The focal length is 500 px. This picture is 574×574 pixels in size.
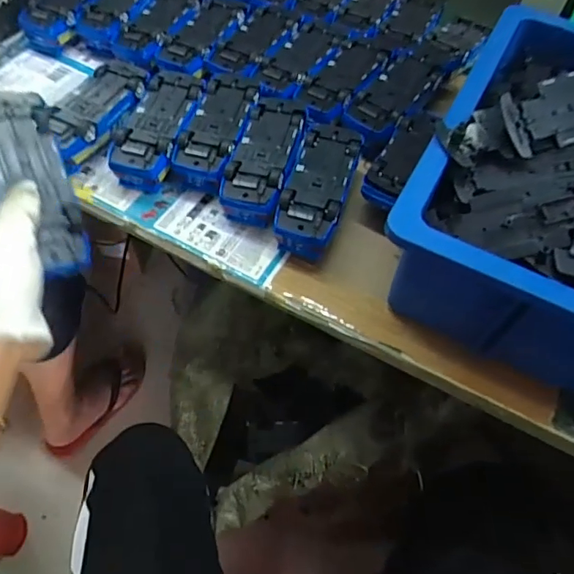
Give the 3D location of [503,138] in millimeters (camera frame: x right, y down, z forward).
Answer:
(151, -104, 349)

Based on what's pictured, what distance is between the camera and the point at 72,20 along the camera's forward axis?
0.55 m

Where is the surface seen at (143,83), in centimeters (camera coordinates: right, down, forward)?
(-13.9, -19.8, 48.7)

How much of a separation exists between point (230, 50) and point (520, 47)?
0.28 meters

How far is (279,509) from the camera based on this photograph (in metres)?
0.89

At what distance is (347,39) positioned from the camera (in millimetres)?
542

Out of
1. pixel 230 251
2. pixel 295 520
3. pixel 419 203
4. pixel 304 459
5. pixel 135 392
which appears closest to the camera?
pixel 419 203

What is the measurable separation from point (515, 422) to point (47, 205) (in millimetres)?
375

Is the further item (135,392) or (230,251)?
(135,392)

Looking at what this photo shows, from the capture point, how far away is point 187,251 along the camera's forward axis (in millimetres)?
437

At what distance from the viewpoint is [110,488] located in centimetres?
51.9

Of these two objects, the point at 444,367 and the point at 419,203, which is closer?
the point at 419,203

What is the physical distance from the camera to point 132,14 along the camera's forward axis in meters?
0.56

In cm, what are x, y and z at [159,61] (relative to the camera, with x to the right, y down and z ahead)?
(-13.1, -23.3, 51.6)

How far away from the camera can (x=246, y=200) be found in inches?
16.46

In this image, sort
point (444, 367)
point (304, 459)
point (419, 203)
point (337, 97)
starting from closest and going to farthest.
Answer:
point (419, 203) → point (444, 367) → point (337, 97) → point (304, 459)

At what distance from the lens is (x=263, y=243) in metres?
0.44

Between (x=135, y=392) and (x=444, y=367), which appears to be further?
(x=135, y=392)

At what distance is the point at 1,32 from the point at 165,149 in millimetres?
305

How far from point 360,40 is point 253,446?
0.50 meters

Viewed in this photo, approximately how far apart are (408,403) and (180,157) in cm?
36.5

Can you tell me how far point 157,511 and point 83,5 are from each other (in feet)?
1.78

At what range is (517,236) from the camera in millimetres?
334
